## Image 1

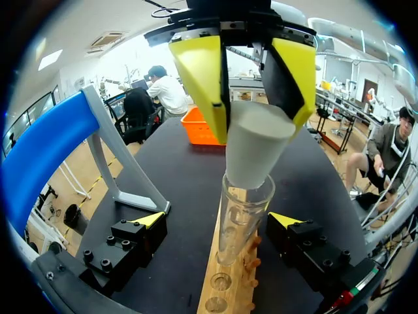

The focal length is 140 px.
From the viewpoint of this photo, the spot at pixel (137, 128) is 1156 millimetres away.
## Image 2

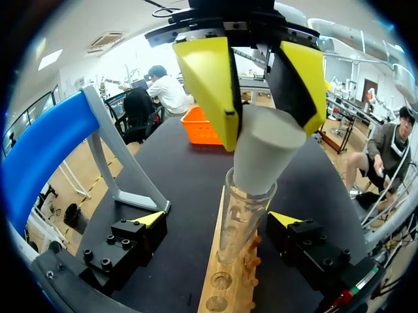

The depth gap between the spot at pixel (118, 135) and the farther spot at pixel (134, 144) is 1875 millimetres.
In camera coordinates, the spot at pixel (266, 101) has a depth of 3516 millimetres.
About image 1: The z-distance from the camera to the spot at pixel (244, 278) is 152 millimetres.
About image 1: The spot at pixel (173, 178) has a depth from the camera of 346 millimetres.
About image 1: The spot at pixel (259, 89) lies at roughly 1442 millimetres from the camera.
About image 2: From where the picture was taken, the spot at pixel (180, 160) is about 400 millimetres away.
